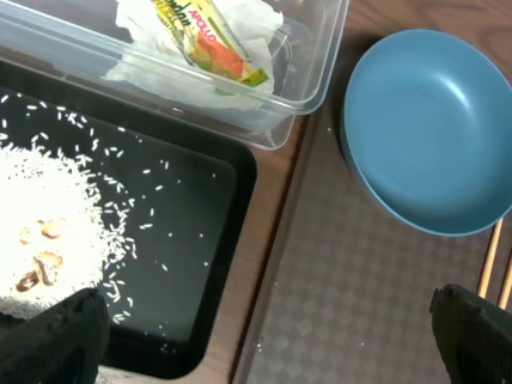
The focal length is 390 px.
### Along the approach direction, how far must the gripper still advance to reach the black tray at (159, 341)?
0.149 m from the fingertips.

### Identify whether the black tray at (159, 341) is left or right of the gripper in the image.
I'd say left.

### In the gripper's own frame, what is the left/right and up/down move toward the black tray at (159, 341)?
Shift 0.087 m to the left and 0.191 m down.

